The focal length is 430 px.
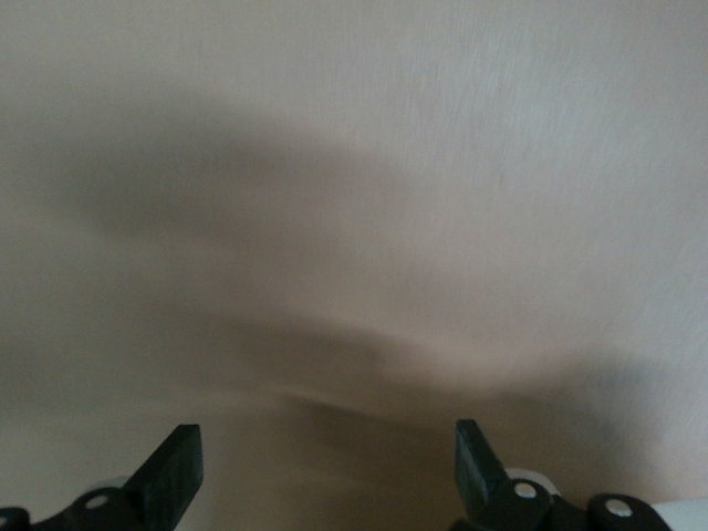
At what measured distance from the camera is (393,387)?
0.19m

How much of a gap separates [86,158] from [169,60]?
0.05m

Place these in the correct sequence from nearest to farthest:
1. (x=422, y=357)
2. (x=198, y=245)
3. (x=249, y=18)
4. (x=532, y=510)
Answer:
(x=532, y=510), (x=249, y=18), (x=198, y=245), (x=422, y=357)

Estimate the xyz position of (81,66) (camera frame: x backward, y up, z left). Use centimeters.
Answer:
(-14.6, 7.0, 9.5)

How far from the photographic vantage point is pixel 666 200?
0.558 feet

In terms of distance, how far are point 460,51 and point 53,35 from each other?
139 mm

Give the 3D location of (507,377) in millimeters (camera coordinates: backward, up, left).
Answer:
(-194, -49, -68)

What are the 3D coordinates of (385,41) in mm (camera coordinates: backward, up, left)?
(-148, 79, -10)

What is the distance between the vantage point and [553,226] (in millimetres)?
172

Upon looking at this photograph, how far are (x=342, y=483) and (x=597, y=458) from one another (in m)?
0.13

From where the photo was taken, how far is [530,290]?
0.18 metres

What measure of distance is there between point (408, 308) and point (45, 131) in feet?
0.50

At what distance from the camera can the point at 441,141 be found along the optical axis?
15.9cm

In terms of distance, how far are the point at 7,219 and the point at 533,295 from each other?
8.31 inches

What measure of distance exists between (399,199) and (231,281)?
0.245 feet

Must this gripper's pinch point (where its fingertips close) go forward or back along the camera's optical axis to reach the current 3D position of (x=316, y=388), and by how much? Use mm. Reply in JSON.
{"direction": "forward", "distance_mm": 27}

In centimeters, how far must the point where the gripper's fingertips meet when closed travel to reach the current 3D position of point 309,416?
3.4

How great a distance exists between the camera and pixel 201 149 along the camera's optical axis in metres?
0.16

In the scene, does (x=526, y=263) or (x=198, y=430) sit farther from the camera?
(x=526, y=263)

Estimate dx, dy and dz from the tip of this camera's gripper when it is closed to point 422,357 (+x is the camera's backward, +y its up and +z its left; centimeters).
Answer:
(-2.5, 2.4, -3.9)

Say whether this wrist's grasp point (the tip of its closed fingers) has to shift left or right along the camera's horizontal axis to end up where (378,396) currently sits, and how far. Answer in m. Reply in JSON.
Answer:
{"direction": "right", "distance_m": 0.020}

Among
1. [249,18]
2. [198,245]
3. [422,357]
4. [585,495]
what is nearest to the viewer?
[249,18]

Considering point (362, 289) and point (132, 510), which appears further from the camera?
point (362, 289)

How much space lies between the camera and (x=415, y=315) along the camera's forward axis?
18.2cm

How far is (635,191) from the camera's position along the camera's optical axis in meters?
0.17

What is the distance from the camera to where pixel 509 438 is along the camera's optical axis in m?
0.20

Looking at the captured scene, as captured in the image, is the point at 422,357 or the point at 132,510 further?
the point at 422,357
